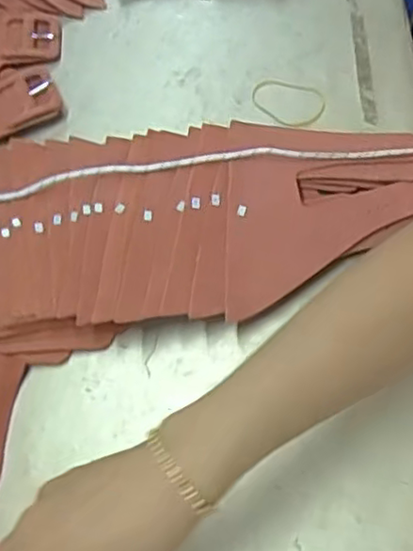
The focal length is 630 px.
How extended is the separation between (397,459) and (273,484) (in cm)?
8.7

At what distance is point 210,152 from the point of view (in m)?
0.49

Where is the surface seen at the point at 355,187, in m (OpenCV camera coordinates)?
(0.116, -0.068, 0.486)

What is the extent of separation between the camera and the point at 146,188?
486mm

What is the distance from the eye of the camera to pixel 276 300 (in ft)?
1.49

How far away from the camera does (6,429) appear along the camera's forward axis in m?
0.47

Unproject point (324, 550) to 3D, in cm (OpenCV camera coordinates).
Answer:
(7.7, 18.0, 39.4)

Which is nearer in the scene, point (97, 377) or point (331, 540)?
point (331, 540)

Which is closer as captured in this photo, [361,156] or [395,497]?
[395,497]

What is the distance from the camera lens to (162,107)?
0.56 m

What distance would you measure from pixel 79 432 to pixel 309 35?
384mm

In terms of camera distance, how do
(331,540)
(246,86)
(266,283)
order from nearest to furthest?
(331,540), (266,283), (246,86)

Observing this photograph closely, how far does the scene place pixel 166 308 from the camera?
0.45 meters

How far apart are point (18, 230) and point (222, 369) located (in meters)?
0.19

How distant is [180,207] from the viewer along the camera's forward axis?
47.6cm

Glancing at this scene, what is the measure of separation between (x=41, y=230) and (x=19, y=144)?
0.319 feet

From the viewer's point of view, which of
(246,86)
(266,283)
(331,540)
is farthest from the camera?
(246,86)

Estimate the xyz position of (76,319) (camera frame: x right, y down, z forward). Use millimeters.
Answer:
(-90, 32, 454)

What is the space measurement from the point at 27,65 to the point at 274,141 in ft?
0.78

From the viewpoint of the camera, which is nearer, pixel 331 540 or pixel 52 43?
pixel 331 540

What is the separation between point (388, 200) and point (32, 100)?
308 mm

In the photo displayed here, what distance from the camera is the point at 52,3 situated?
605mm

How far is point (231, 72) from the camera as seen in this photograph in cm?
56.0
